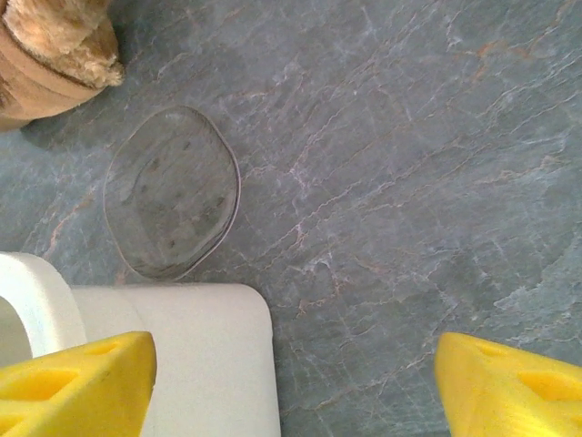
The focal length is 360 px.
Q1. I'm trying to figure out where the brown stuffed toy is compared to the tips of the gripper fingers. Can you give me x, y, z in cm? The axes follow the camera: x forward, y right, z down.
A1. (21.9, -20.9, -17.6)

